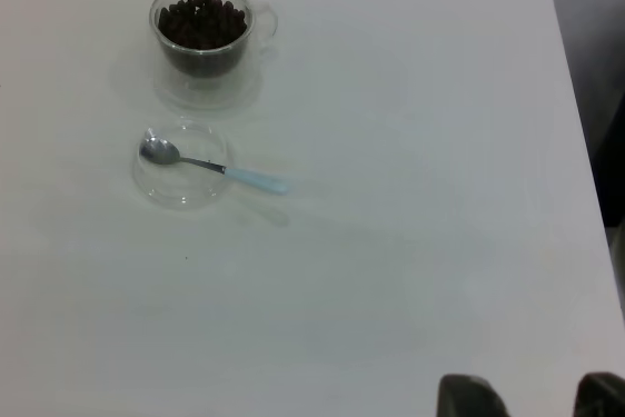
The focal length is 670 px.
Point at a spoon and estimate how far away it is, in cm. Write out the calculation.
Location: (159, 150)
Edges: (142, 143), (277, 194)
Size in the image = sqrt((277 - 142)^2 + (194 - 143)^2) = 144 px
Actual size ≈ 12.3 cm
Depth = focal length * actual size / size in the image = 670 * 12.3 / 144 = 57.2 cm
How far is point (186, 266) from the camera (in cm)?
52.3
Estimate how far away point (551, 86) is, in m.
0.64
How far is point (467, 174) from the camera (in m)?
0.58
